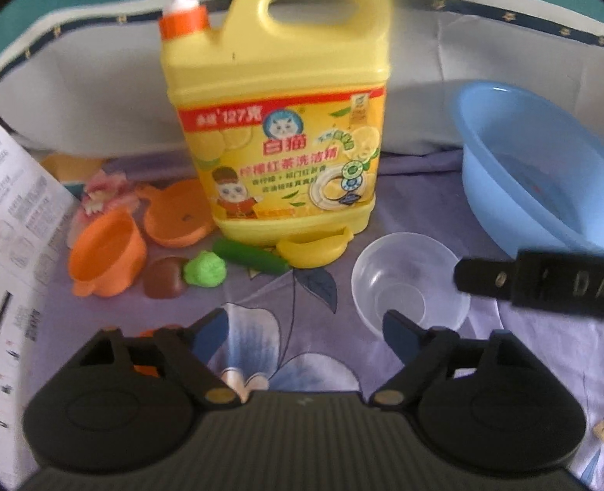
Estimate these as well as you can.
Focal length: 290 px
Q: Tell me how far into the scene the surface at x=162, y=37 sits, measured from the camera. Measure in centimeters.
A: 13.2 cm
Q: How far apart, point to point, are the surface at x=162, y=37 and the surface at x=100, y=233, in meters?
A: 0.235 m
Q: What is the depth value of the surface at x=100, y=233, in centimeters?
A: 27.5 cm
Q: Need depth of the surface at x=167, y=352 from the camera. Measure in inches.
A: 3.1 in
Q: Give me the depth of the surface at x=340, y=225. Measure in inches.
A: 10.1 in
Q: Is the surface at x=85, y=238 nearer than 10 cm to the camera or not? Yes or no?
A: No
